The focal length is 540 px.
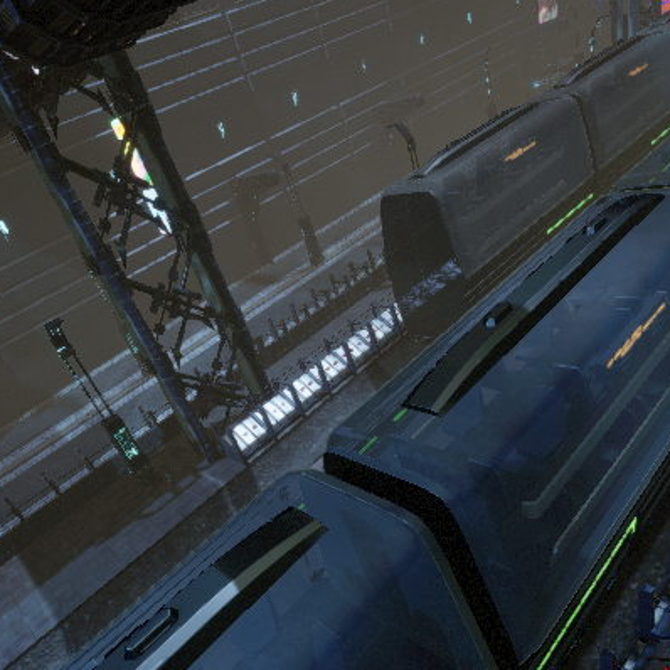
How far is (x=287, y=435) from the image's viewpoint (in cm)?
1578

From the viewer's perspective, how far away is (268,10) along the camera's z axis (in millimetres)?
31149

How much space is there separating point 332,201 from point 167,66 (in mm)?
12284

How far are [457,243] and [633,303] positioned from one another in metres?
8.97

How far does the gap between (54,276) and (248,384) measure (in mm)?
13040

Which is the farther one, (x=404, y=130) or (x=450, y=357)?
(x=404, y=130)

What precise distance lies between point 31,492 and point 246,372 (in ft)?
28.5

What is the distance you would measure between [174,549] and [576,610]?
9878 mm

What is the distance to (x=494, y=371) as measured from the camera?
8.46m

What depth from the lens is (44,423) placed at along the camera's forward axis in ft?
72.4

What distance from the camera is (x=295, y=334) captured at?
20855 mm

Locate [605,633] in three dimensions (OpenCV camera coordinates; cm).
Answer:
(459, 511, 882)

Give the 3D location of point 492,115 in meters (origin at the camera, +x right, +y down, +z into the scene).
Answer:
(9.95, -13.73, 37.99)

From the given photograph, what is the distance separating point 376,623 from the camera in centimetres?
597

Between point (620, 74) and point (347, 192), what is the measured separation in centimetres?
1607

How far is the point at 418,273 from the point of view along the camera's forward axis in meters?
17.0

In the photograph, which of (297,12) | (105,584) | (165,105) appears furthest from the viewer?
(297,12)

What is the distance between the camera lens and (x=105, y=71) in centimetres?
1345

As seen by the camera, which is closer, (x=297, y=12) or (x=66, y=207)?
(x=66, y=207)

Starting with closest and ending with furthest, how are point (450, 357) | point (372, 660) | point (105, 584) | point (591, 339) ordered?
1. point (372, 660)
2. point (450, 357)
3. point (591, 339)
4. point (105, 584)

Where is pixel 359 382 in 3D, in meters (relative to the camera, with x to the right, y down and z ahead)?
(0.75, 1.66, 17.57)

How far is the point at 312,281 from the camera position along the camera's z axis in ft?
88.6

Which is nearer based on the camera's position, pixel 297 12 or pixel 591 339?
pixel 591 339
